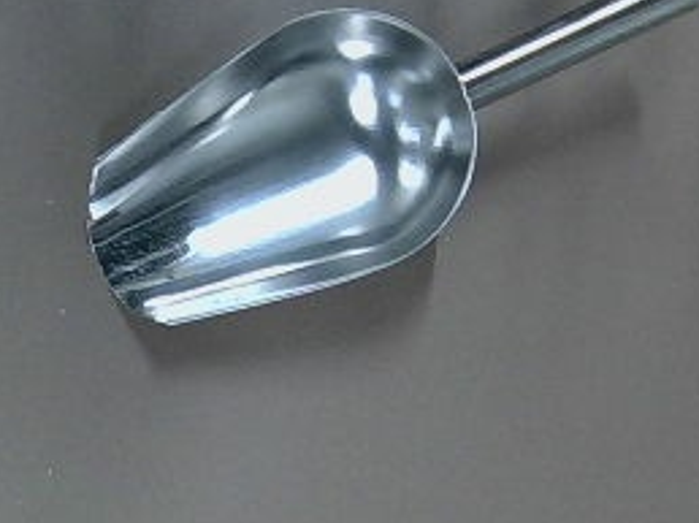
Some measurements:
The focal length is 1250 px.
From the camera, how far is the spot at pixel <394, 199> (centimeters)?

Somewhere near 49.0 centimeters.

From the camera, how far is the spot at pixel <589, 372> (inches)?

20.6 inches.

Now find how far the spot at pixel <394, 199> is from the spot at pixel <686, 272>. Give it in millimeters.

Close to 132 millimeters.

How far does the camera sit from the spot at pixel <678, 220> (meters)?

Looks like 0.543 meters.

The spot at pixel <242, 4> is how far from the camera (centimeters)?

51.9 centimeters.

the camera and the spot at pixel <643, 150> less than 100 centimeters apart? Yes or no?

Yes.

